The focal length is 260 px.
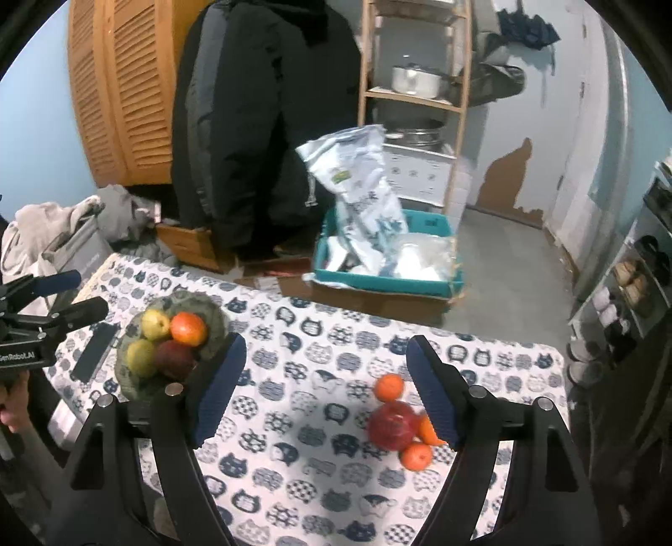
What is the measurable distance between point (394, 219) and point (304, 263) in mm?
362

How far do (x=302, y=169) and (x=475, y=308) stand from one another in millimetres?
843

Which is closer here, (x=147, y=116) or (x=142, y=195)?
(x=147, y=116)

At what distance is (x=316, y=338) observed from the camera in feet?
1.40

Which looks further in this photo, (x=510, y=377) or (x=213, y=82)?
(x=213, y=82)

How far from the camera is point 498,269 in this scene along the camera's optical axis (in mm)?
1080

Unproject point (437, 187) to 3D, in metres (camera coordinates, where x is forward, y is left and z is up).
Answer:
(0.684, -0.329, 0.246)

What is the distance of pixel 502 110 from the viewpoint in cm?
98.7

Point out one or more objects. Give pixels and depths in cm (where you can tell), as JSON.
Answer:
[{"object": "dark green plate", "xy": [214, 319], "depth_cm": 44.9}, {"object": "black phone", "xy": [95, 351]}, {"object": "red pomegranate", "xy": [392, 425], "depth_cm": 28.1}]

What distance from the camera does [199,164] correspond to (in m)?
0.58

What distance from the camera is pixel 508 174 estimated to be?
122.8cm

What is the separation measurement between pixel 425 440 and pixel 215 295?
449 mm

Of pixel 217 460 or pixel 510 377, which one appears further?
pixel 510 377

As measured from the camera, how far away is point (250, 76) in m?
0.44

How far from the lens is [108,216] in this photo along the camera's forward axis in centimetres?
69.2

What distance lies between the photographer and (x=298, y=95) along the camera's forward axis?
0.50 meters

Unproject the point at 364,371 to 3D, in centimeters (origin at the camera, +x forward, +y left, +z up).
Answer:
(39.0, -6.3, -15.8)

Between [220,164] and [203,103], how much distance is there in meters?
0.17
